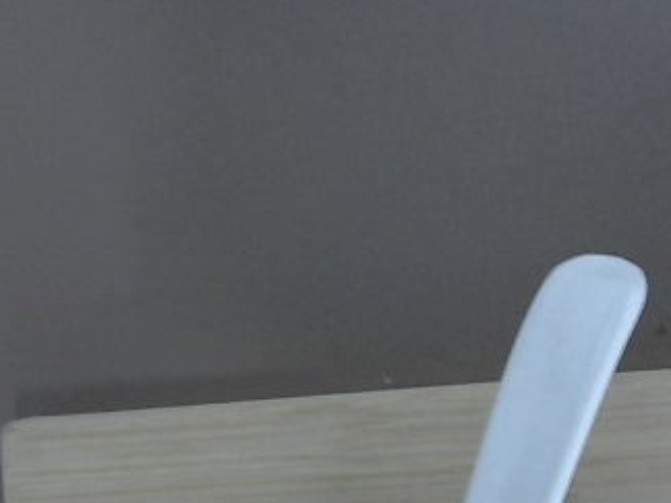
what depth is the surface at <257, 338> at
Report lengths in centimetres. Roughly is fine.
28cm
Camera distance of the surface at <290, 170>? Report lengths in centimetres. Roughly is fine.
28cm
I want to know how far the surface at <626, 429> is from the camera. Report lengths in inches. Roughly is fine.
9in
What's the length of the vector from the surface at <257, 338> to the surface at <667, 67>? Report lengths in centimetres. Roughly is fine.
14cm
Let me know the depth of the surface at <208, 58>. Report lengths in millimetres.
285mm
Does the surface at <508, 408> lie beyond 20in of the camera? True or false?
false
